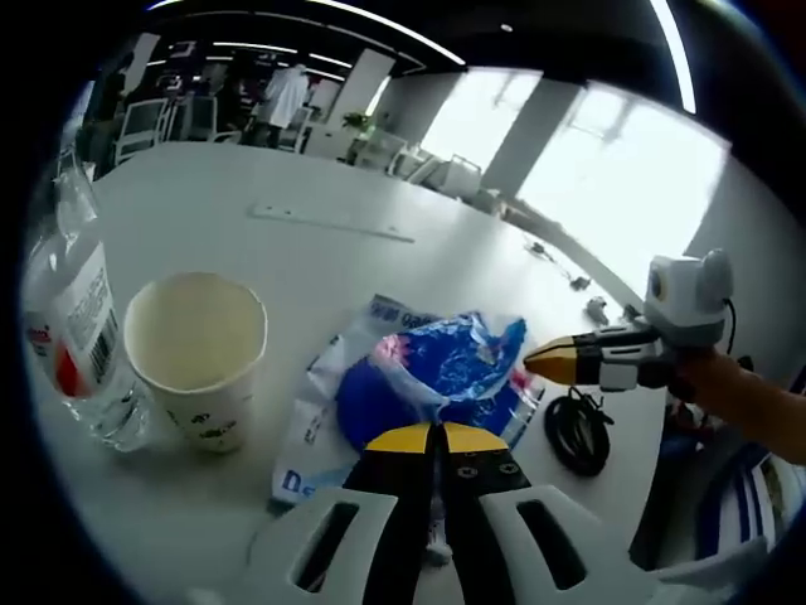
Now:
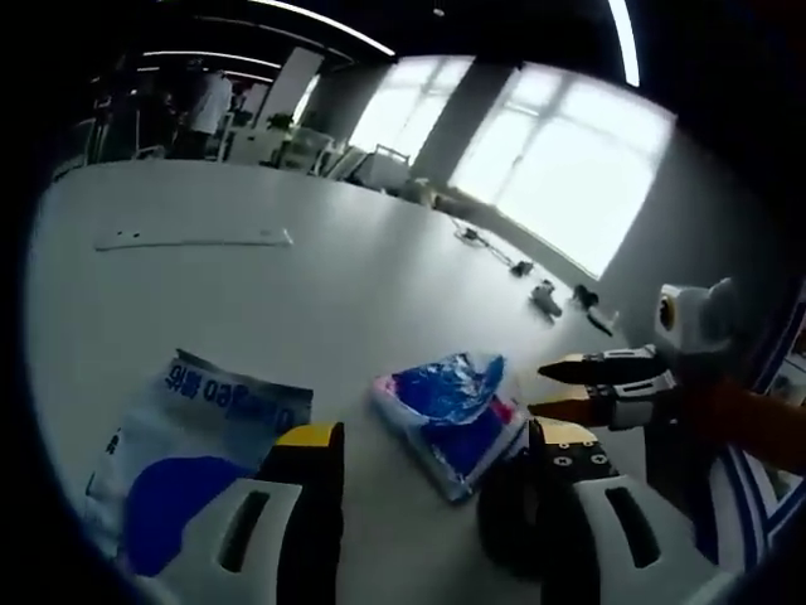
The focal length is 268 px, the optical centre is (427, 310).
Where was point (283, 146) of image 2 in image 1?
[359, 145]
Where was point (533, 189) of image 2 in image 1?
[595, 209]
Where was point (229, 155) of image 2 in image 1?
[306, 148]
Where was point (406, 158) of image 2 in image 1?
[478, 168]
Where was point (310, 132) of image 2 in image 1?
[385, 134]
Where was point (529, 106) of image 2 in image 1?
[594, 126]
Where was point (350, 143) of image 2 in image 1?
[422, 147]
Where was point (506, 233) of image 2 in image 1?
[569, 251]
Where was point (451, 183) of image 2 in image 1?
[519, 196]
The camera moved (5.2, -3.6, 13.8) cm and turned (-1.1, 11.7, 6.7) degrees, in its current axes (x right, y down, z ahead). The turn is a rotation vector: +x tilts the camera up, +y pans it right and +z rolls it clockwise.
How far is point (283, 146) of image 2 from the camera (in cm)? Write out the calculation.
Same point in image 1: (359, 145)
Lens distortion: too large to triangulate
Depth by eye: about 220.5 cm
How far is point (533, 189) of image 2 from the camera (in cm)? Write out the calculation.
Same point in image 1: (595, 209)
Lens distortion: too large to triangulate
Depth by eye: about 205.5 cm
